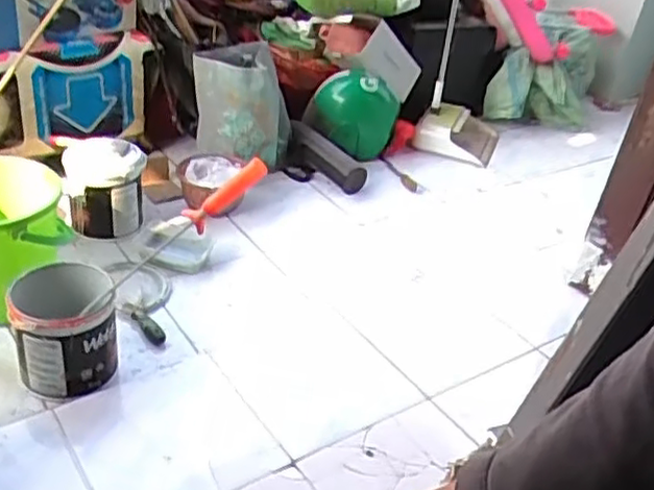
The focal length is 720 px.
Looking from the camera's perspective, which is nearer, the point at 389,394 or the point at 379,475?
the point at 379,475

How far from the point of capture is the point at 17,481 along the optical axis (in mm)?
1072

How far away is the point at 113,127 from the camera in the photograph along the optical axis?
1971 millimetres

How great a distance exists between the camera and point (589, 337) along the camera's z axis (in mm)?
757

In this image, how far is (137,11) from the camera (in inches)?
74.68

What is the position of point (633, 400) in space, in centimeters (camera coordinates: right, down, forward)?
(10.5, 5.3, 25.2)

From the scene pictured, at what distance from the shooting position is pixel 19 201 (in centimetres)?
147.0

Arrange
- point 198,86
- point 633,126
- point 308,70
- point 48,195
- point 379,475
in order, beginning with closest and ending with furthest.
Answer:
point 379,475 < point 48,195 < point 633,126 < point 198,86 < point 308,70

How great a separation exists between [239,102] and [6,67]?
1.879ft

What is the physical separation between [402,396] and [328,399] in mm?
187

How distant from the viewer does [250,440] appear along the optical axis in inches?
45.93

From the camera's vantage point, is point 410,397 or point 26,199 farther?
point 410,397

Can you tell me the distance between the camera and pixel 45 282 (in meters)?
1.364

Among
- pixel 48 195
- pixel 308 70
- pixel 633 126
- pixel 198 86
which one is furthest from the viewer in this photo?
pixel 308 70

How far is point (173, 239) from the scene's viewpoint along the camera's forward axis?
1.586 meters

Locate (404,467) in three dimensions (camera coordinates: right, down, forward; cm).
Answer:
(12.3, 35.6, 115.8)

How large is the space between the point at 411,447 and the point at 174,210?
2.899 ft

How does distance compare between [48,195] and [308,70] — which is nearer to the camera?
[48,195]

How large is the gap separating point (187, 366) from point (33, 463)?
1.000 feet

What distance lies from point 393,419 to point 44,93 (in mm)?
1229

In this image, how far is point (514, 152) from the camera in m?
2.457

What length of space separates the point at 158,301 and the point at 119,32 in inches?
32.75

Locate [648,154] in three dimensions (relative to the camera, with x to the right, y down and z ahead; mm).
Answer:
(718, -202, 1648)
